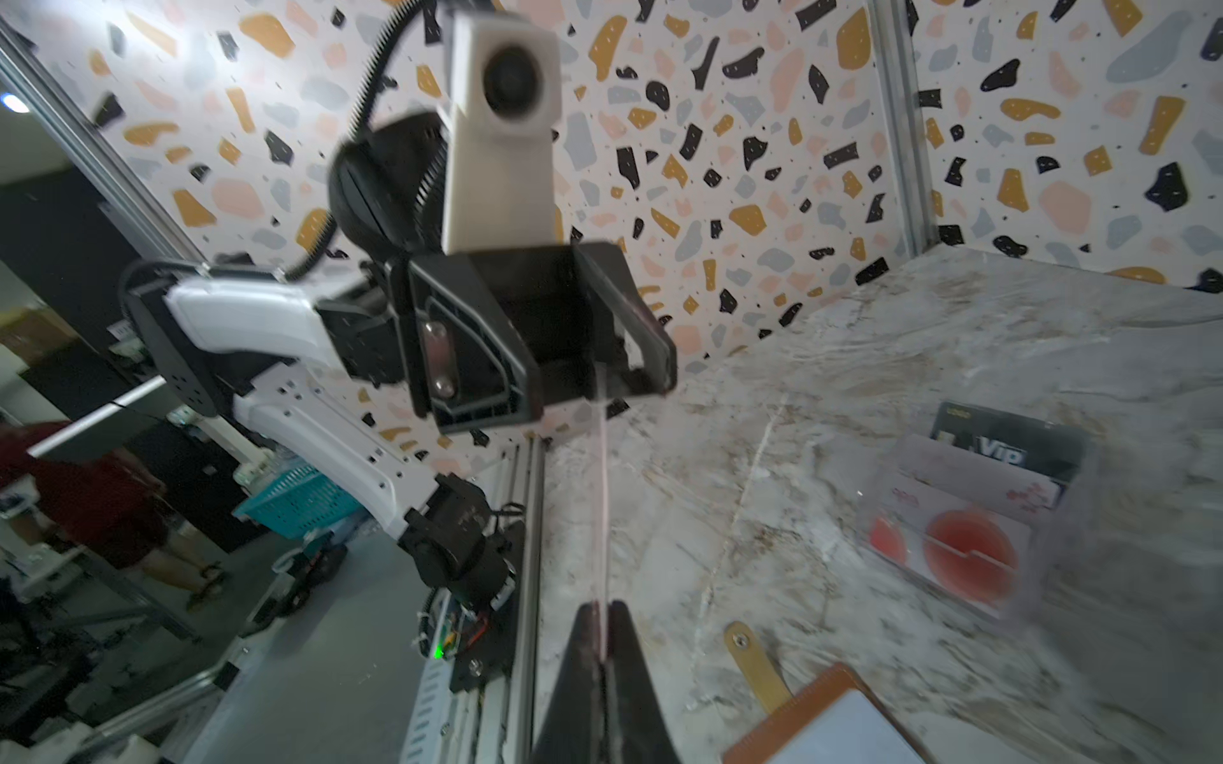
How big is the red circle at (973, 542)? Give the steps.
True span ≈ 5.5 cm
Edges: (964, 597), (978, 512)
Span in the image = √((978 - 964)² + (597 - 512)²) = 86 px
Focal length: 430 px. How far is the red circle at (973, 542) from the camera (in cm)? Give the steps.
Depth = focal length · true span / span in the image = 430 · 5.5 / 86 = 27.5 cm
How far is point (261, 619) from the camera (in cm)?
69.1
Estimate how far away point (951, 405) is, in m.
0.340
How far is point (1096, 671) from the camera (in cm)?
24.0
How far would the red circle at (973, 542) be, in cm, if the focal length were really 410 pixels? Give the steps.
Depth = focal length · true span / span in the image = 410 · 5.5 / 86 = 26.2 cm
